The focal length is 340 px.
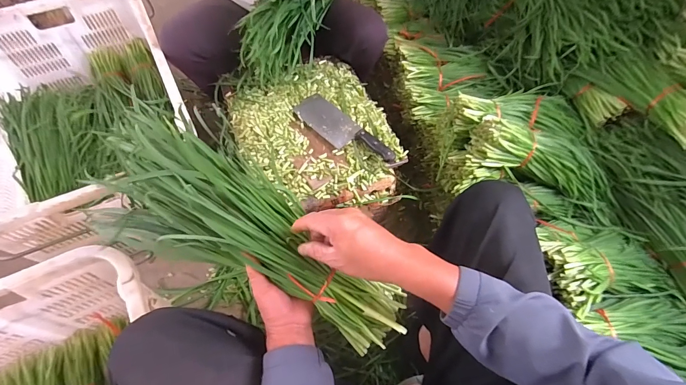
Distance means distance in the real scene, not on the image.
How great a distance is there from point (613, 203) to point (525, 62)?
456mm

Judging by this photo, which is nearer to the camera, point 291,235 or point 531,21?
point 291,235

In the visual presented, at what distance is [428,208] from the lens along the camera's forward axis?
102.3cm

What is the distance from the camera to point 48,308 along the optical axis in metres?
0.634

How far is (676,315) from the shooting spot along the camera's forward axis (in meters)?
0.672

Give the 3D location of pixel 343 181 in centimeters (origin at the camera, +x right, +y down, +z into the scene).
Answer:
(0.1, -2.5, 76.1)

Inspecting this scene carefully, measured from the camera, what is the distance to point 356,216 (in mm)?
400

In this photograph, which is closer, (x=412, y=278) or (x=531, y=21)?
(x=412, y=278)

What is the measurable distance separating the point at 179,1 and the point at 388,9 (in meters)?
0.945

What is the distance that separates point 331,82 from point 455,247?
0.579 m

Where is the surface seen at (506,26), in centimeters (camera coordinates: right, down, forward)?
(52.5, -53.4, 107.5)

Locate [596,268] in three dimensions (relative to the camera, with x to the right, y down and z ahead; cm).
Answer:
(48.6, 14.6, 64.4)

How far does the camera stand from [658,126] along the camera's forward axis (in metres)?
0.819

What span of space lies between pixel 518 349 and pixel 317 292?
24.5cm

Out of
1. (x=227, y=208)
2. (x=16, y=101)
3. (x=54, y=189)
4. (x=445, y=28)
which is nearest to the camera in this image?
(x=227, y=208)

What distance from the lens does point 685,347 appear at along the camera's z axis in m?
0.662

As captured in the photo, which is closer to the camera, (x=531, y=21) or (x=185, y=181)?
(x=185, y=181)

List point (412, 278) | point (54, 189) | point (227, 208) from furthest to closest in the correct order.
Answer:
point (54, 189) > point (227, 208) > point (412, 278)

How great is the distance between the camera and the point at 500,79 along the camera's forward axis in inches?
40.21

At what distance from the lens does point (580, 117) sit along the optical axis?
0.888m

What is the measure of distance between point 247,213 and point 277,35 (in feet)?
1.825

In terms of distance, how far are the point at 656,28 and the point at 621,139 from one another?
0.296 m

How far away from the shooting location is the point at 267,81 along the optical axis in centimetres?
89.3
